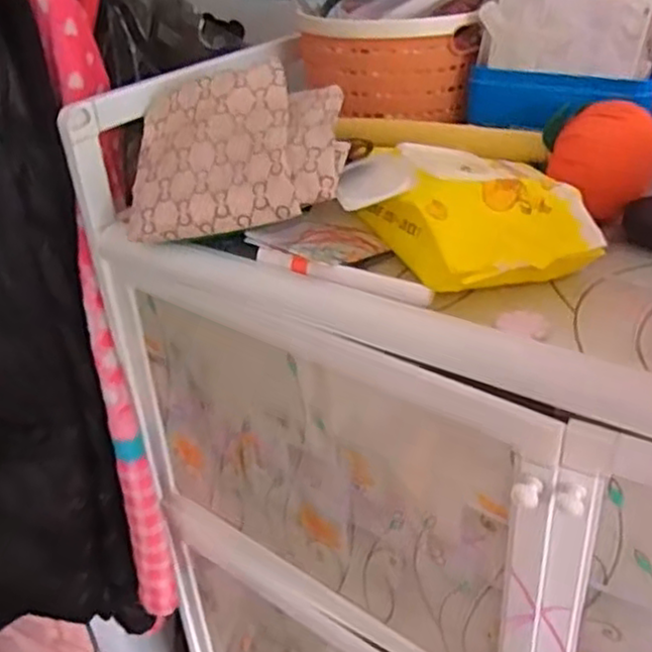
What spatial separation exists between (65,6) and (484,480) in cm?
45.5

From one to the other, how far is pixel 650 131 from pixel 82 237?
416mm

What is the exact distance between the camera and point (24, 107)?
0.528 m

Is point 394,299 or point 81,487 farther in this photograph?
point 81,487

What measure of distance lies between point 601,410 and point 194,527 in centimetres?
42.6

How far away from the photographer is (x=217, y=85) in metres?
0.503

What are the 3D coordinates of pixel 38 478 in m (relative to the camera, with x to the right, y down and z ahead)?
(-0.255, 0.135, 0.632)

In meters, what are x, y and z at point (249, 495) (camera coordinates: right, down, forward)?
(-0.062, 0.137, 0.585)

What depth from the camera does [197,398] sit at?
0.577 meters

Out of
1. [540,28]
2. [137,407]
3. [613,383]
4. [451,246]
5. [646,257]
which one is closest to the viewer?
[613,383]

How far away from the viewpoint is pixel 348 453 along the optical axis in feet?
1.587

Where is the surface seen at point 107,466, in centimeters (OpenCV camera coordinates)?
(-20.0, 12.8, 65.2)

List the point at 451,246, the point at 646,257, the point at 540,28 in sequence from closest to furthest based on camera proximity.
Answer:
1. the point at 451,246
2. the point at 646,257
3. the point at 540,28

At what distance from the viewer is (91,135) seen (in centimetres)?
50.5

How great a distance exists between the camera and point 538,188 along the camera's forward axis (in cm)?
43.9

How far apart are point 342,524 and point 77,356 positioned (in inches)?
10.21

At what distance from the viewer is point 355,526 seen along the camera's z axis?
50.9 cm

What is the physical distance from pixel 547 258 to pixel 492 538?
167 mm

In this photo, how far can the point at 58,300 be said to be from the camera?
567 millimetres

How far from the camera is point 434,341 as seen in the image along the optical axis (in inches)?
16.14

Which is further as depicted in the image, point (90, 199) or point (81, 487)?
point (81, 487)

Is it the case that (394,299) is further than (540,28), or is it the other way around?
(540,28)

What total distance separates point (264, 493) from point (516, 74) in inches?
15.04
